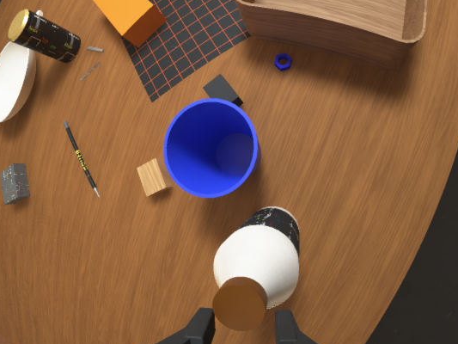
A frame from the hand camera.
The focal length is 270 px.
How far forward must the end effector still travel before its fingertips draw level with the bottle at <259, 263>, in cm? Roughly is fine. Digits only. 2
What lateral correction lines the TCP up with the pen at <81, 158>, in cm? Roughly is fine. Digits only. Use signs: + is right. -27
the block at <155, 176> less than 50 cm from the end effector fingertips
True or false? true
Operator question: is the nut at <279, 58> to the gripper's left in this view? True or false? false
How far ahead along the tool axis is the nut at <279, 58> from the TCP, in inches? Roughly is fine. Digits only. 6
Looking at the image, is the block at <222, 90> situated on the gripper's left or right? left
